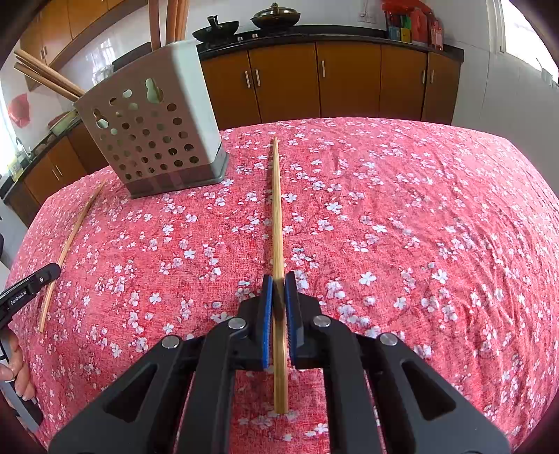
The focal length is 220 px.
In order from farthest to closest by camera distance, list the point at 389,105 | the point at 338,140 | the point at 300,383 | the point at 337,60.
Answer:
the point at 389,105, the point at 337,60, the point at 338,140, the point at 300,383

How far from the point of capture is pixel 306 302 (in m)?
0.092

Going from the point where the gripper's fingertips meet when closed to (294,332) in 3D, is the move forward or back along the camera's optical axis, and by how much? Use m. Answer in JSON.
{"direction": "back", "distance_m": 0.059}

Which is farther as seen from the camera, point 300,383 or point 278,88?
point 278,88

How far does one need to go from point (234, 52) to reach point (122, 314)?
4.265 feet

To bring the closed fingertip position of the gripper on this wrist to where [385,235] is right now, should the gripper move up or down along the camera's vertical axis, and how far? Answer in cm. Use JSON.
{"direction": "up", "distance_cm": 3.0}

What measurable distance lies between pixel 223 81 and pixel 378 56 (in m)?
0.973

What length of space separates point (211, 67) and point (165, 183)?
1162mm

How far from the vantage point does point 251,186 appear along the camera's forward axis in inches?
8.01

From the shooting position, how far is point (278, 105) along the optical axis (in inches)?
46.67

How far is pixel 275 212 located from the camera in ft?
0.555

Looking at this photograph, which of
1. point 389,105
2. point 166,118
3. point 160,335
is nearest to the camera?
point 160,335

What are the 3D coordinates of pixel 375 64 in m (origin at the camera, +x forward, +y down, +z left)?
(0.958, -1.018, -0.603)

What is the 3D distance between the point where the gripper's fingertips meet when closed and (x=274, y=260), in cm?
1.8

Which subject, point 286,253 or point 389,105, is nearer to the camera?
point 286,253

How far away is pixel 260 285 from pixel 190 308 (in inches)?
1.99

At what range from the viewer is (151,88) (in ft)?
0.417

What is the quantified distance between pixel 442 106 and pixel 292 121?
170.8 centimetres

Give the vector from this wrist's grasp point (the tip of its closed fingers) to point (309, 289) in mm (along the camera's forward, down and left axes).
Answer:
(1, 2, -18)

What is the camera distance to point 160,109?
0.477 ft

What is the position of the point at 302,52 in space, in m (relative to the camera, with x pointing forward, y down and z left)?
(0.925, -0.992, -0.134)

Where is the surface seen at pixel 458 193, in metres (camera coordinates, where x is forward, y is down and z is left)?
(0.166, -0.035, -0.188)

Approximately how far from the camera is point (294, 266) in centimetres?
14.2

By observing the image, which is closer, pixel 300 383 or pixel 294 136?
pixel 300 383

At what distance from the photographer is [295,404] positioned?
8.5cm

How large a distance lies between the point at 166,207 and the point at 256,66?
1184 mm

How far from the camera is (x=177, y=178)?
208 millimetres
